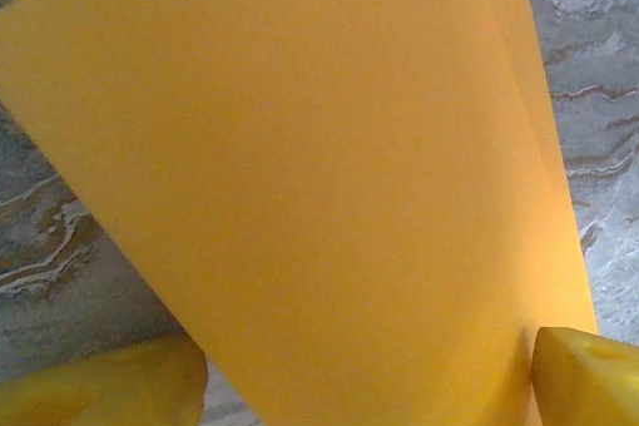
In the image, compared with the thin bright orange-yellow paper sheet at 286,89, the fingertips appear lower.
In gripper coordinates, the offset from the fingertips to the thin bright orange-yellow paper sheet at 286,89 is 0 inches left, 2 inches up and 0 inches forward.
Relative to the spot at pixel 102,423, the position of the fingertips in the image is higher.
